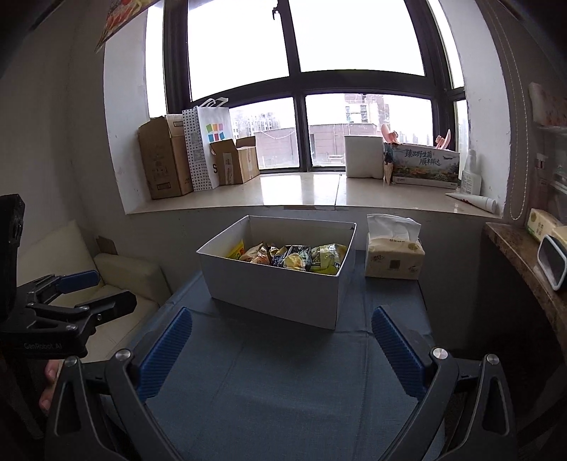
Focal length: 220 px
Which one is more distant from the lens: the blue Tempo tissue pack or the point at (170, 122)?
Not found.

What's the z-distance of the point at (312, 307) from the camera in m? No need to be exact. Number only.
0.36

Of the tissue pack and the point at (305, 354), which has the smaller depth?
point at (305, 354)

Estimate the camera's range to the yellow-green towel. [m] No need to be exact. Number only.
Not in the image.

